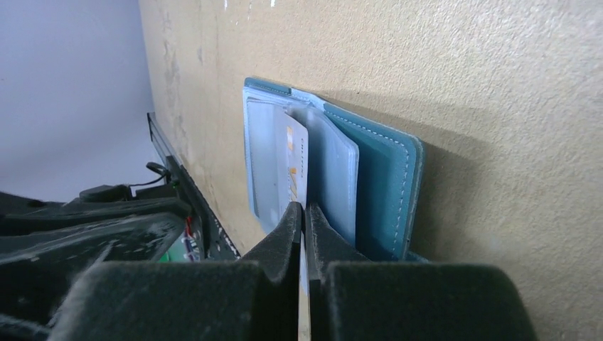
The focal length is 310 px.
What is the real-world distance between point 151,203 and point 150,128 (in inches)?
22.41

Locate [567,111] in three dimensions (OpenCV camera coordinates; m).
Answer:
(0.061, -0.015, 0.071)

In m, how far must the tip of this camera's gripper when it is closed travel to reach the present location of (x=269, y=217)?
0.056

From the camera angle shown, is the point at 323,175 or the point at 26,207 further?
the point at 26,207

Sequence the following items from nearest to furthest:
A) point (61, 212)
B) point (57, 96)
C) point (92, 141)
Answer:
point (61, 212)
point (57, 96)
point (92, 141)

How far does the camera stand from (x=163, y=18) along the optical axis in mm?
389

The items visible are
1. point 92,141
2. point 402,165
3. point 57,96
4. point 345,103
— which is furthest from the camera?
point 92,141

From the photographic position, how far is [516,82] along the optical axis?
0.258 ft

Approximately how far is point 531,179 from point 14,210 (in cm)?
22.9

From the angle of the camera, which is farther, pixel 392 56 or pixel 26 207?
pixel 26 207

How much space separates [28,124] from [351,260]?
0.699m

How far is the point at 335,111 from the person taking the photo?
0.132m

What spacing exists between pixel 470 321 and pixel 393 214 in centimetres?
8.1

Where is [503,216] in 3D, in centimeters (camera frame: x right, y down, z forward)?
(5.7, 1.2, 8.8)

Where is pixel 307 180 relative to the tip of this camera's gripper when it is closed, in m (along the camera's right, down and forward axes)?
(0.002, -0.013, 0.003)

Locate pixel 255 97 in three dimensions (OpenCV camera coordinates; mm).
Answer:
(-33, -50, 197)

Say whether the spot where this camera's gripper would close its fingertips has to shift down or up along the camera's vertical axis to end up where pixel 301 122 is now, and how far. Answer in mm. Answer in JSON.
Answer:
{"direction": "up", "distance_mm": 41}

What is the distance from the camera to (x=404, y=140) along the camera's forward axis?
0.099 metres

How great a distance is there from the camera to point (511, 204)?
0.281 ft

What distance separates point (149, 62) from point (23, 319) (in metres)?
0.501

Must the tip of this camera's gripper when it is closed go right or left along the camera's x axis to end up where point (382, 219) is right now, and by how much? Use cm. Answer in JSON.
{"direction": "right", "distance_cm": 3.0}

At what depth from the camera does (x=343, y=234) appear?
0.409 feet

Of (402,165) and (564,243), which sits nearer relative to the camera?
(564,243)

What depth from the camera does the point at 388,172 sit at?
109 millimetres

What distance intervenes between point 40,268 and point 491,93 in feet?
0.658

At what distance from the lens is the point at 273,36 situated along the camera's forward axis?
0.174 metres

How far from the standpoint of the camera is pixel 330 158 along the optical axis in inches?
5.11
